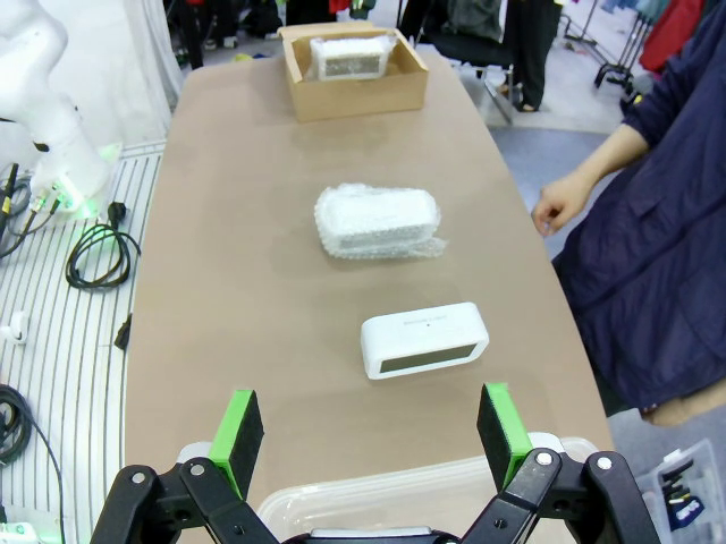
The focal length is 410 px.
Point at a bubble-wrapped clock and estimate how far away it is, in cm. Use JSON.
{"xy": [377, 221], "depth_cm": 49.6}
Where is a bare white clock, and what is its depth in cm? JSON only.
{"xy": [424, 340], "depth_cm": 42.3}
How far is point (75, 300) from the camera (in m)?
0.643
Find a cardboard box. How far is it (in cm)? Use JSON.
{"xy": [321, 96], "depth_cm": 67.1}
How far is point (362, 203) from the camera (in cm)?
50.3
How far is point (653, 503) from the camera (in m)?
1.031
